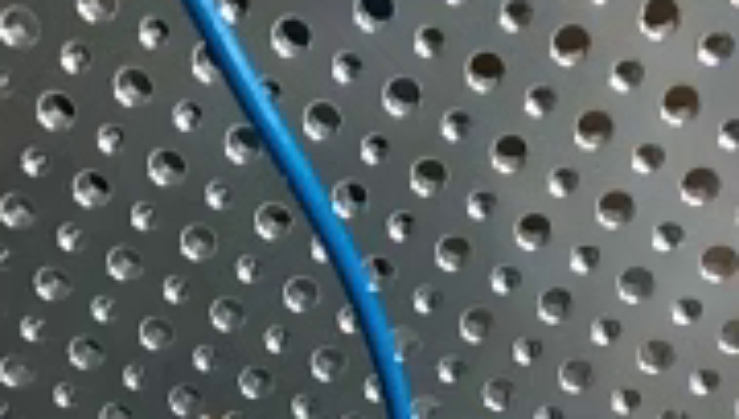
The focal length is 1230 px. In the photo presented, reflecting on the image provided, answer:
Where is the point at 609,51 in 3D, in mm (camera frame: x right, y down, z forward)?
(54, -35, 280)

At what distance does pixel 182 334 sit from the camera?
316 millimetres

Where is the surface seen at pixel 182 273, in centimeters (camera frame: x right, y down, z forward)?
(-4.7, 1.6, 31.0)

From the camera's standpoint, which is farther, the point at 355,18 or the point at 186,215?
the point at 186,215

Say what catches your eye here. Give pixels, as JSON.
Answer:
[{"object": "cable", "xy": [264, 133]}]

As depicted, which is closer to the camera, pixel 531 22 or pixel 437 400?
pixel 531 22

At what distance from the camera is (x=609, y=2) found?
0.908ft

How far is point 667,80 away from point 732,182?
0.096 ft

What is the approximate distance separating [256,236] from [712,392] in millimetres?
120

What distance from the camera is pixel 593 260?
0.981 ft

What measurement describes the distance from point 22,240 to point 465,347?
11.3cm

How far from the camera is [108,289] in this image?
1.031ft

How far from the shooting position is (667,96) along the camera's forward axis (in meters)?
0.287

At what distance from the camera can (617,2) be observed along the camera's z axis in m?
0.276

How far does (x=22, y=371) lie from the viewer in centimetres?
32.7

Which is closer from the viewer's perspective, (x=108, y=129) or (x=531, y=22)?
(x=531, y=22)

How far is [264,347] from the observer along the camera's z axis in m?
0.315

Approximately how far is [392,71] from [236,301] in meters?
0.071
